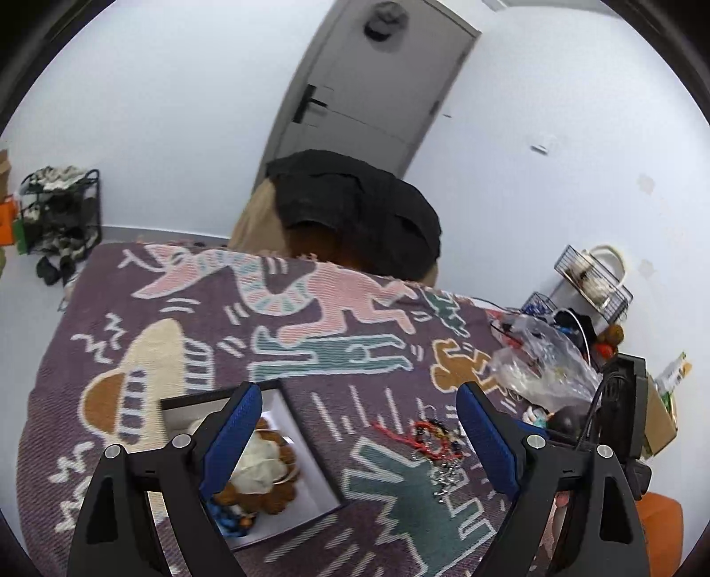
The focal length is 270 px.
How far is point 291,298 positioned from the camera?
38.1 cm

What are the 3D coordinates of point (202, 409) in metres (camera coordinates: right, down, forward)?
(-0.119, 0.078, 0.175)

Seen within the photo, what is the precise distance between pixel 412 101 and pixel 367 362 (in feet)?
5.385

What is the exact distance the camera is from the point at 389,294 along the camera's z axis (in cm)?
47.8

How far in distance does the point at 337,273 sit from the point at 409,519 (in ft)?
1.172

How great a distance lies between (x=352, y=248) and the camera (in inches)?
25.68

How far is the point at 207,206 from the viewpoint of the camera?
1365 mm

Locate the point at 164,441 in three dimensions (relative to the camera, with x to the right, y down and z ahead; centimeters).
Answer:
(-16.5, 11.4, 17.0)

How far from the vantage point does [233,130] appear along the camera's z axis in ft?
3.665

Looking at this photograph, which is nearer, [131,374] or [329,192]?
[131,374]

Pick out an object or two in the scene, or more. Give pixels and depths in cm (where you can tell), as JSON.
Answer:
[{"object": "black jacket", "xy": [355, 213], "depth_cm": 61.0}, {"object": "clear plastic bag", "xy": [541, 368]}, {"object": "open black box", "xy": [262, 462], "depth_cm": 17.7}, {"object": "purple patterned blanket", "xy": [310, 368], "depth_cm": 30.6}]

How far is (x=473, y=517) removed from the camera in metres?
0.221

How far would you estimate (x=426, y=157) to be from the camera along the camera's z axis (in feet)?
4.747

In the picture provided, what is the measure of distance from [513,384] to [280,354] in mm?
374

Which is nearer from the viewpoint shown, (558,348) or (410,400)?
(410,400)

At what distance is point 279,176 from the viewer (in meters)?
0.509

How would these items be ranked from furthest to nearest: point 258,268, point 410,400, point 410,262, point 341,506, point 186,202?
point 186,202 → point 410,262 → point 258,268 → point 410,400 → point 341,506

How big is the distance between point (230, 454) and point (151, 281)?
1.038 feet
